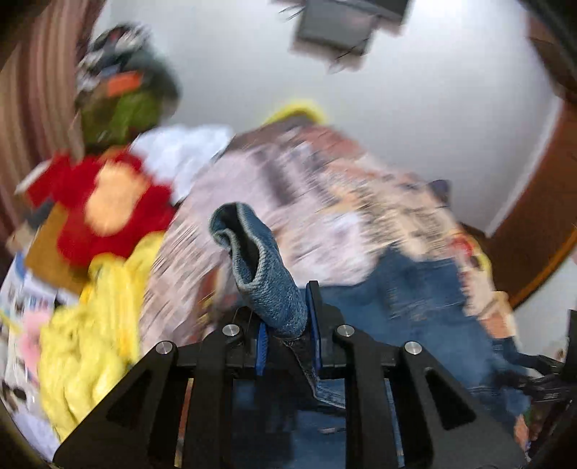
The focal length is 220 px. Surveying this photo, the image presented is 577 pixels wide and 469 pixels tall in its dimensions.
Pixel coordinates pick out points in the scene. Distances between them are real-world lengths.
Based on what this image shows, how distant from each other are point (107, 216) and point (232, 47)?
4.172ft

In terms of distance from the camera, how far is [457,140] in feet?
3.818

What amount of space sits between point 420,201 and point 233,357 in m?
0.676

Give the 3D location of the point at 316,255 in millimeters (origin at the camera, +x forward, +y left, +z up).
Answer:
(351, -44, -37)

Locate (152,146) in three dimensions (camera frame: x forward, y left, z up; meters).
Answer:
(0.567, 0.435, 0.273)

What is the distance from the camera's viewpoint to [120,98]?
2.541 feet

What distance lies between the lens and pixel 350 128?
1.281m

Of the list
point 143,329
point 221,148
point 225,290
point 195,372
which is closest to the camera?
point 195,372

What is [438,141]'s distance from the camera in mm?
1205

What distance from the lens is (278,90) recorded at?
1.159 meters

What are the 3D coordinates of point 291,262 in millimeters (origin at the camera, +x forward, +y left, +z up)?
(340, -4, -46)

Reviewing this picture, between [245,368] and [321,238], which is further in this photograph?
[321,238]

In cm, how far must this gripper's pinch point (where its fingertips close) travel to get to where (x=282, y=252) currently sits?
21.6

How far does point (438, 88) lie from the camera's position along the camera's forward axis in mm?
951

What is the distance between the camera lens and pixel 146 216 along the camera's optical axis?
1.229ft

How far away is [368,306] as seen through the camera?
291 millimetres

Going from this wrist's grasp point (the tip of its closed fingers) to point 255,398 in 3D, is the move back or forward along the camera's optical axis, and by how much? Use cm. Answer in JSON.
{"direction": "forward", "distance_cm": 6.1}

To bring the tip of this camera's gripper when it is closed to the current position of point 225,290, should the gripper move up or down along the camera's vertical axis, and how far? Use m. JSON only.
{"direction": "down", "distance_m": 0.045}

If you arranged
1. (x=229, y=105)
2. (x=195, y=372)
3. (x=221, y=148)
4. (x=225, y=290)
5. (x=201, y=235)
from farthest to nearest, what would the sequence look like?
1. (x=229, y=105)
2. (x=221, y=148)
3. (x=201, y=235)
4. (x=225, y=290)
5. (x=195, y=372)

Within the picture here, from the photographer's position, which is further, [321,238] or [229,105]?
[229,105]

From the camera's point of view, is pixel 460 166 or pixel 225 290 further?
pixel 460 166

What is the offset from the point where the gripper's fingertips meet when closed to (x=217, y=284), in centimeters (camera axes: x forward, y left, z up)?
(15.6, 9.8, -3.6)

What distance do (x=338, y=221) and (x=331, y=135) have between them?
0.351m

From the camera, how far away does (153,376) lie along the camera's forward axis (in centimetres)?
4.8

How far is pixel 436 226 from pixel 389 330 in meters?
0.324

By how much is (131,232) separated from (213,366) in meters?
0.391

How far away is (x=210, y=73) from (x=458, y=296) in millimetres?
1585
